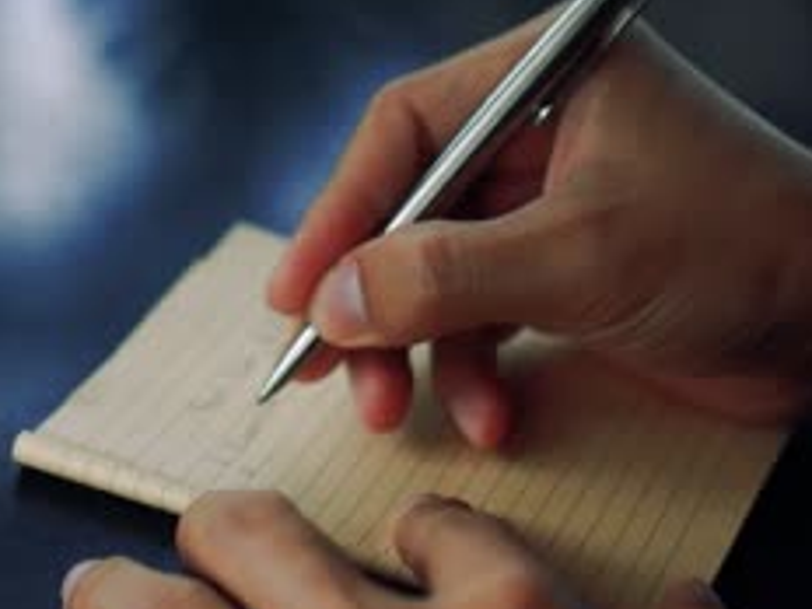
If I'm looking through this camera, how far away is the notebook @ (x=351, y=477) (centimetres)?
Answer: That's 51.5 centimetres.
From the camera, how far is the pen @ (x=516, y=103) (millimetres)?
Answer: That's 537 millimetres.
